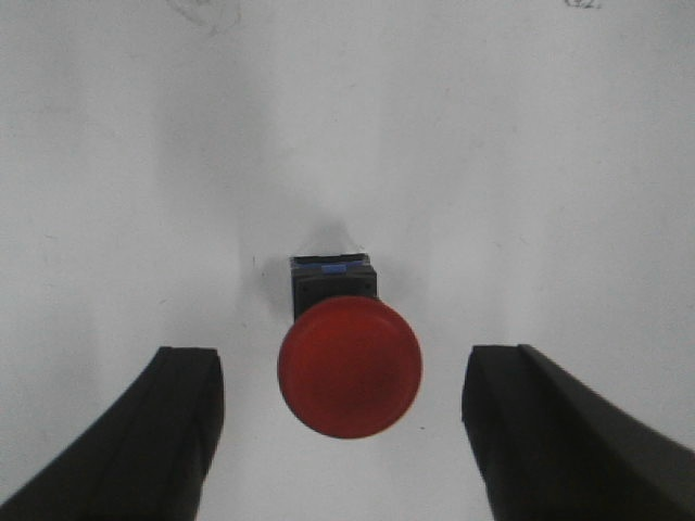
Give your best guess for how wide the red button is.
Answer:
approximately 39 millimetres
